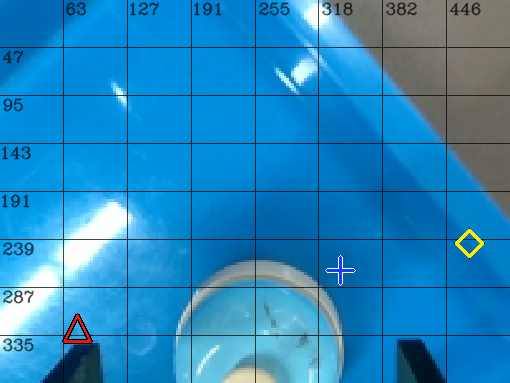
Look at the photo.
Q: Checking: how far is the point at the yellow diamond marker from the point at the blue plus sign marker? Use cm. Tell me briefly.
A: Looks like 5.3 centimetres.
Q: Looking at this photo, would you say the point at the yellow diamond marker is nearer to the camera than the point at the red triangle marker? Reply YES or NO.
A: YES
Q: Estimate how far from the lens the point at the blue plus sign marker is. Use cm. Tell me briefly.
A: Close to 20.0 centimetres.
